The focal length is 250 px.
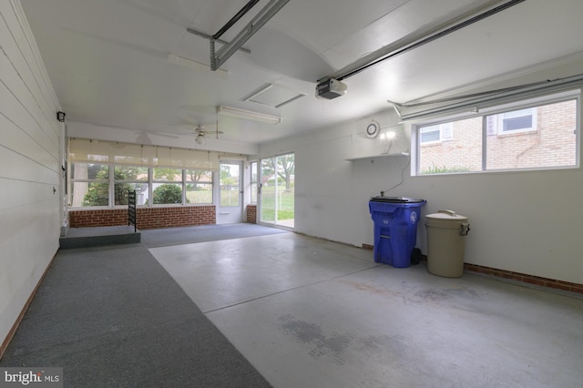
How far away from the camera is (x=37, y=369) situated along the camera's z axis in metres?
1.63

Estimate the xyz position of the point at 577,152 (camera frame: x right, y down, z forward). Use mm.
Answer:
(3319, -482, 2949)

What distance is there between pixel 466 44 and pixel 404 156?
6.90 feet

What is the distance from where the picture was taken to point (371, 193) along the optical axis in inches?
199

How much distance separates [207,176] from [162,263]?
188 inches

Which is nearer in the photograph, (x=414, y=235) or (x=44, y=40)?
(x=44, y=40)

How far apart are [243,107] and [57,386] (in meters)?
4.32

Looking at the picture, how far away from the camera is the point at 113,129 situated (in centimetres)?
655

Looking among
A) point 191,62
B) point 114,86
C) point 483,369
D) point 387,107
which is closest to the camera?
point 483,369

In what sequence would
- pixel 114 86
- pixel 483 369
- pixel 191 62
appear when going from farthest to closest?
pixel 114 86
pixel 191 62
pixel 483 369

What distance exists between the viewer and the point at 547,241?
308 centimetres

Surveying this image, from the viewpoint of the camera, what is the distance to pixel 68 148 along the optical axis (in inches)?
239

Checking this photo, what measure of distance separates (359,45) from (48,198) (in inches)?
179

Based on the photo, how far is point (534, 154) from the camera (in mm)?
3270

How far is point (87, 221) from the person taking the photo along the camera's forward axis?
637 cm

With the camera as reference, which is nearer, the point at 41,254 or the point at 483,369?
the point at 483,369

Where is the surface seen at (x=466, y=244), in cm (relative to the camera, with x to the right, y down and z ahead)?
(259, 75, 375)

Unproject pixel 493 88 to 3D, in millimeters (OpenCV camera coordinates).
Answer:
(2746, -1432, 3453)

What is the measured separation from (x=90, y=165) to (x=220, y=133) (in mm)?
3403

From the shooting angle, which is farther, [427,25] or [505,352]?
[427,25]

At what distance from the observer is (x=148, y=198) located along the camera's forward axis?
291 inches

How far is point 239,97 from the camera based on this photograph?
421 cm

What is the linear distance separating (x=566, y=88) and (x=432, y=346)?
326 centimetres
